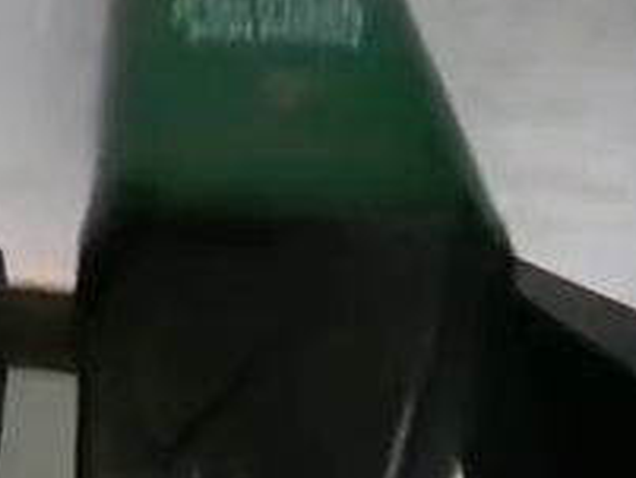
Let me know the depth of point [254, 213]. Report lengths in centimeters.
7.8 centimeters.
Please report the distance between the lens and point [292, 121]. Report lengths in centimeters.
8.6 centimeters.
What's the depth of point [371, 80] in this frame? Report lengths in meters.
0.092 meters.
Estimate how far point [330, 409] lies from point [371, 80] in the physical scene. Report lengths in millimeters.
28 millimeters.
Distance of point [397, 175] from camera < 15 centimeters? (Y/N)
Y.
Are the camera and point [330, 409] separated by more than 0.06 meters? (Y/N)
Y.
